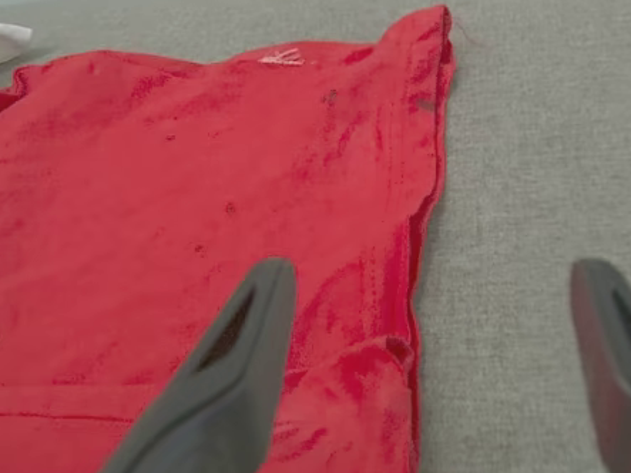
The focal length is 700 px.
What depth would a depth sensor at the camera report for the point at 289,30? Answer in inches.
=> 13.8
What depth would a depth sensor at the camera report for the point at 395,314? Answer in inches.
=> 8.0
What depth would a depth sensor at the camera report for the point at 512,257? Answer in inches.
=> 8.5
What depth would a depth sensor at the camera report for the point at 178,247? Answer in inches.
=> 10.0
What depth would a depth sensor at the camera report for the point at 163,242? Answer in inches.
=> 10.1
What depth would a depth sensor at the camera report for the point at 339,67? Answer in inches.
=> 11.8
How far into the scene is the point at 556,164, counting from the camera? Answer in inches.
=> 9.4
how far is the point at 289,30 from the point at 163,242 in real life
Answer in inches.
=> 5.8
